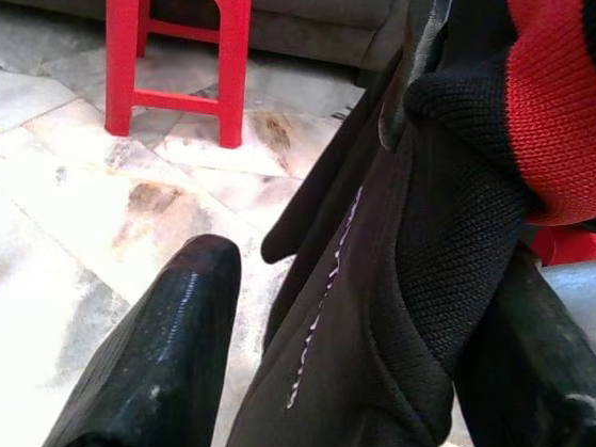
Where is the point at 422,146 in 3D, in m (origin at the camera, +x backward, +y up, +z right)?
(-0.067, 0.012, 0.020)

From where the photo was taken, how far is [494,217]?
62 mm

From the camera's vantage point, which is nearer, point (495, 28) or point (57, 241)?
point (495, 28)

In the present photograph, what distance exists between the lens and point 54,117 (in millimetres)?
1033

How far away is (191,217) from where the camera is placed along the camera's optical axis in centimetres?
99.6

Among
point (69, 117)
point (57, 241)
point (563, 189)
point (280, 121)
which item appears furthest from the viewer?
point (280, 121)

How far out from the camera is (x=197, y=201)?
3.373 feet

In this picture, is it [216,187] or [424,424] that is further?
[216,187]

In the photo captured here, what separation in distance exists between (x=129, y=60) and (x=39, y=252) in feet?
1.47

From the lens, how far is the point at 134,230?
3.046 ft

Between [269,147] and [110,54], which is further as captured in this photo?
[269,147]

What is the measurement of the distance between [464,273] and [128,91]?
1.07 metres

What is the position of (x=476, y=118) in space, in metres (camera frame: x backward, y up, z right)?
(-0.060, 0.015, 0.025)

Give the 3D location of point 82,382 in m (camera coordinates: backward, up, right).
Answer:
(-0.060, -0.022, -0.030)

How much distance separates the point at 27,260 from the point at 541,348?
940mm

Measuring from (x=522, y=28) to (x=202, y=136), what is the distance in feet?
3.77

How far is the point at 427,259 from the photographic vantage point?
66mm

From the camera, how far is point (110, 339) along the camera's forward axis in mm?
65

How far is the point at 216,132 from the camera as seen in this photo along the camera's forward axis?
1.18 metres

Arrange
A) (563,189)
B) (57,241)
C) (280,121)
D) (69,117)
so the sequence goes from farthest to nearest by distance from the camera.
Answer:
(280,121)
(69,117)
(57,241)
(563,189)

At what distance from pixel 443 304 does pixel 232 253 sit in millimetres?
52

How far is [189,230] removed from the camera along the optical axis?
97.2cm

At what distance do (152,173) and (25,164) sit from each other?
265 millimetres
